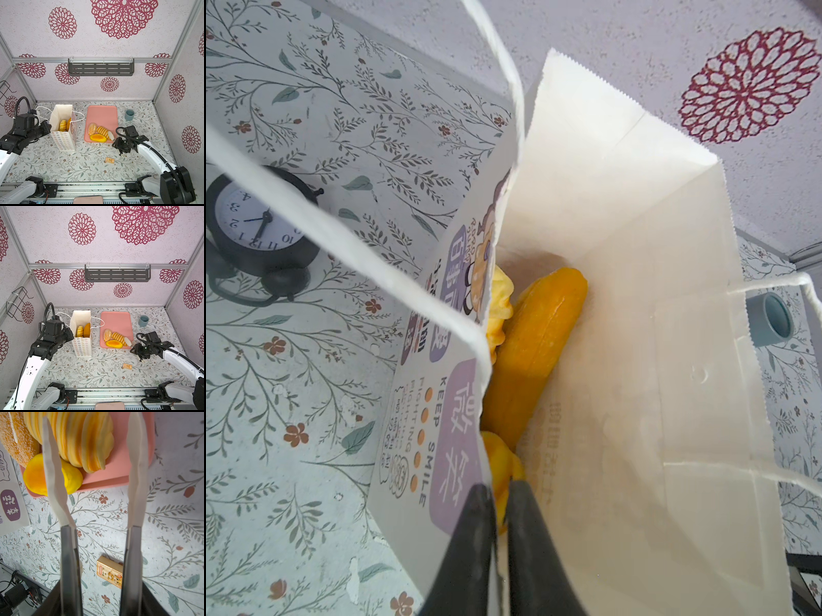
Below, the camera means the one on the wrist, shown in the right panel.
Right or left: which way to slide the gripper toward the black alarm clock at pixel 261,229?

Left.

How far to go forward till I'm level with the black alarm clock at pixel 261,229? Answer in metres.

0.241 metres.

